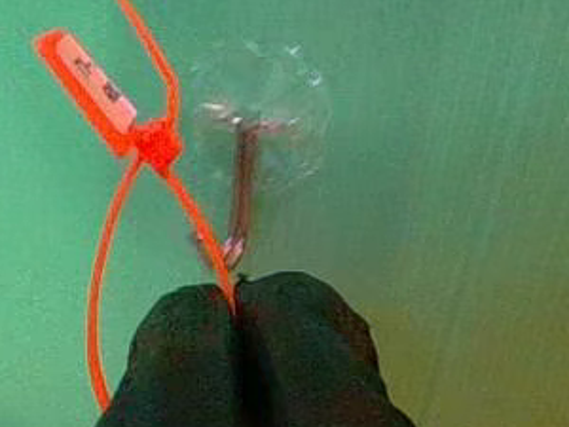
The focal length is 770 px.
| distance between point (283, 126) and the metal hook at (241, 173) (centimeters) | 1.0 |
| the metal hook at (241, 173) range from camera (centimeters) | 11.6 |
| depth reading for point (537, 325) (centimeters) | 10.9 |
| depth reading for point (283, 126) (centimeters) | 11.2 |
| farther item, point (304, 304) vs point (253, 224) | point (253, 224) |
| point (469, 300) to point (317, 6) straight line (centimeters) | 4.5 |
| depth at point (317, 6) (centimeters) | 10.5 |
